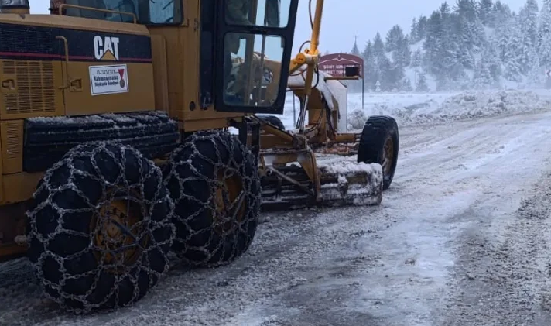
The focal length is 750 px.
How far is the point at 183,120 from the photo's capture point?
6.78 metres

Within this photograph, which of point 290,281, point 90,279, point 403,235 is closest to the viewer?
point 90,279

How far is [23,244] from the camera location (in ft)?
17.1

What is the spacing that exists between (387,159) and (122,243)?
616 cm

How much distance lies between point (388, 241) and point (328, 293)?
6.20 ft

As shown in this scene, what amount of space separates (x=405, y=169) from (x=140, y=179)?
310 inches

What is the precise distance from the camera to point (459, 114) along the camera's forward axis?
998 inches

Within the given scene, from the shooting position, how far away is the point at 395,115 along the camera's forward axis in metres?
24.7

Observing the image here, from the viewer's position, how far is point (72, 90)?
18.4ft

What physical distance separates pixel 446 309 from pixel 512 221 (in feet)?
10.4

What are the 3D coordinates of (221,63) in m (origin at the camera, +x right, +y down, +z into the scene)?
(-0.50, -0.92, 7.02)

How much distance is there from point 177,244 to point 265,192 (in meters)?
2.70

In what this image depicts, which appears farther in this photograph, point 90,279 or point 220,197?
point 220,197

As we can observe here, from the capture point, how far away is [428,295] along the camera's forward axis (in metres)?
5.46

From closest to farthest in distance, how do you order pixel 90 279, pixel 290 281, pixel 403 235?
pixel 90 279, pixel 290 281, pixel 403 235

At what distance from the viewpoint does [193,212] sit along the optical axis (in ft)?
20.2

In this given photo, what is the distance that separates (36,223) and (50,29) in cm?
148

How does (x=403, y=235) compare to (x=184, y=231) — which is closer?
(x=184, y=231)

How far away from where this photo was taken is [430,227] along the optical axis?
788cm

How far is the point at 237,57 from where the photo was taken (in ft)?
23.9

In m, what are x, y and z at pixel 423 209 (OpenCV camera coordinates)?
(1.76, 0.55, 8.93)

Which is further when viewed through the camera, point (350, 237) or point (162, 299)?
point (350, 237)

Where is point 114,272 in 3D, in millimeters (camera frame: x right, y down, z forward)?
(-1104, 750, 5163)
